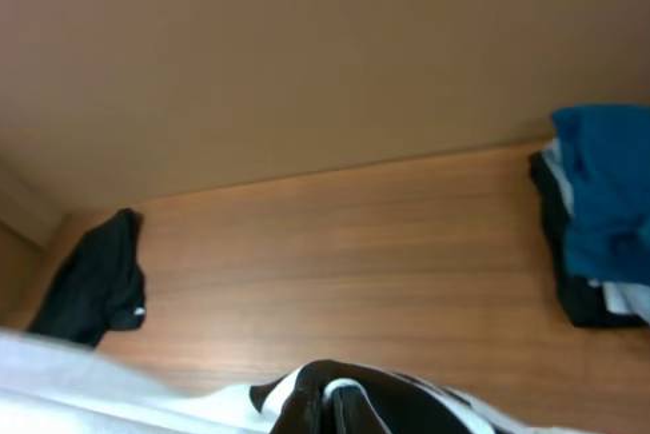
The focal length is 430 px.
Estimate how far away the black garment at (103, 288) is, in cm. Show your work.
True size ≈ 28.6 cm
Edges: (77, 342), (139, 217)
Size in the image = sqrt((139 - 77)^2 + (342 - 217)^2) = 140 px
Distance = focal length * true size / size in the image = 430 * 28.6 / 140 = 87.8 cm
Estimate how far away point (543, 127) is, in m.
0.646
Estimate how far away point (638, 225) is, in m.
0.451
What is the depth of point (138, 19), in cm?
58.8
